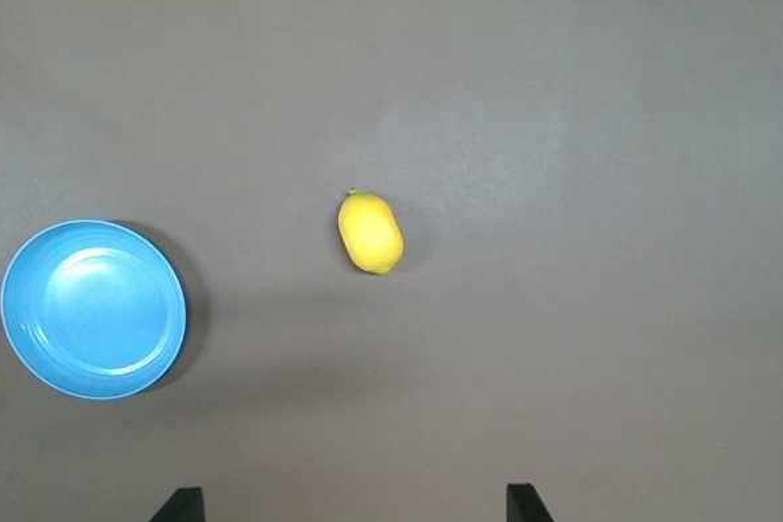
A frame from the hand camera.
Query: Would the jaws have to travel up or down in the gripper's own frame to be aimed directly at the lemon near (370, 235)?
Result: up
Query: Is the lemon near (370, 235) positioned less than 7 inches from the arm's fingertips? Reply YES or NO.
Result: NO
